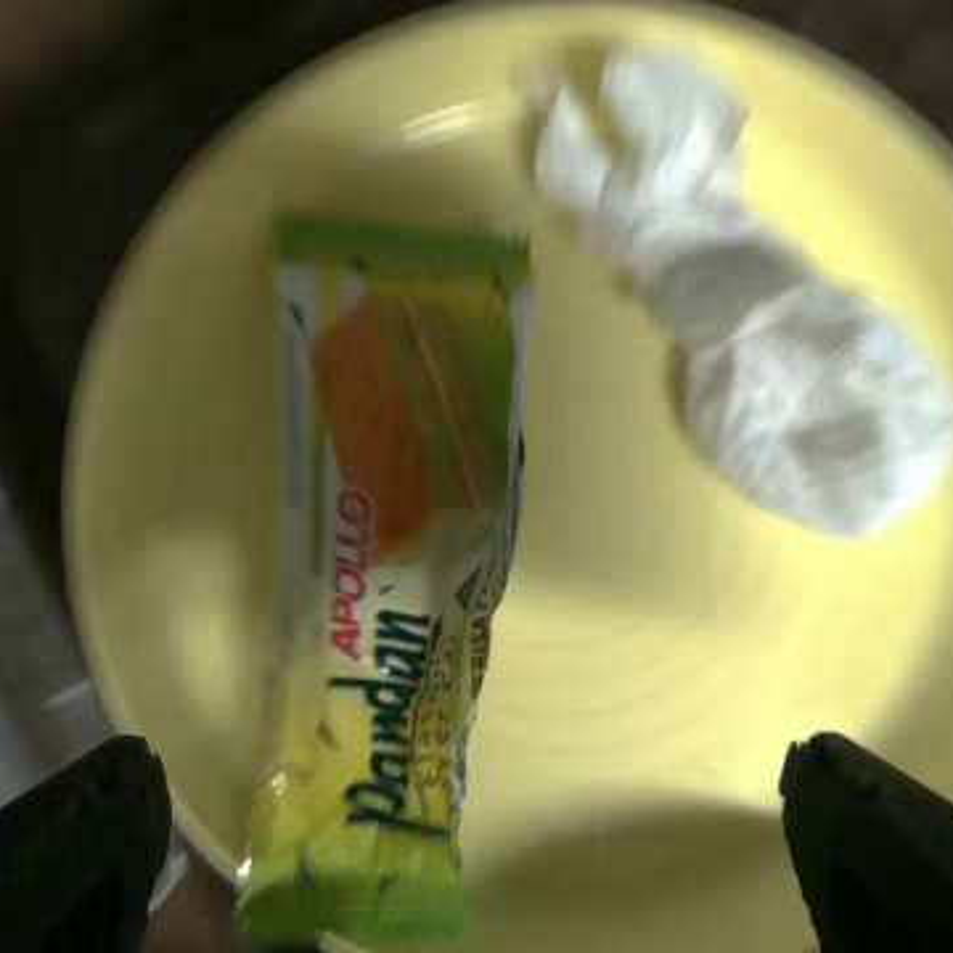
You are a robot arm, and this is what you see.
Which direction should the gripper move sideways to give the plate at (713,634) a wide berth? Left
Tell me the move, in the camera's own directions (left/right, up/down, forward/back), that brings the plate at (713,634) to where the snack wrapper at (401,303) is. Left: 0.063 m, up: 0.066 m and back: 0.004 m
